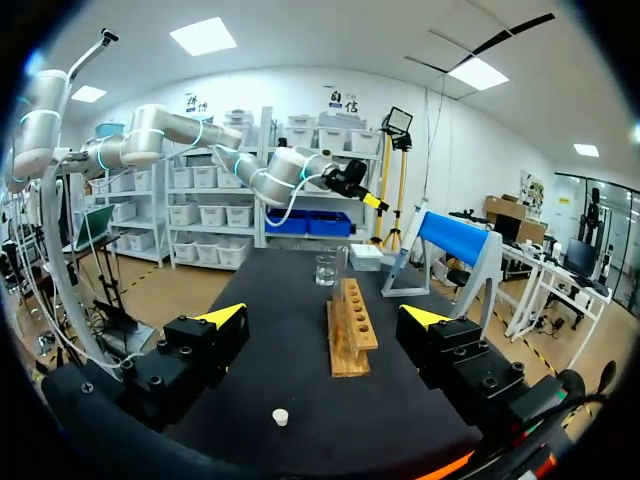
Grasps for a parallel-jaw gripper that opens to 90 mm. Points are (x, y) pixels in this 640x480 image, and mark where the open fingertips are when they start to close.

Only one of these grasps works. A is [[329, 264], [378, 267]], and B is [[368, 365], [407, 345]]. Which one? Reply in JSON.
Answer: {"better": "A", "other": "slips"}

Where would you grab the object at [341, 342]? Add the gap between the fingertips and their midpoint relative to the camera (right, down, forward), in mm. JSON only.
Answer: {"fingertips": [[332, 268], [371, 261]], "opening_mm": 90, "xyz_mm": [54, 57, 383]}

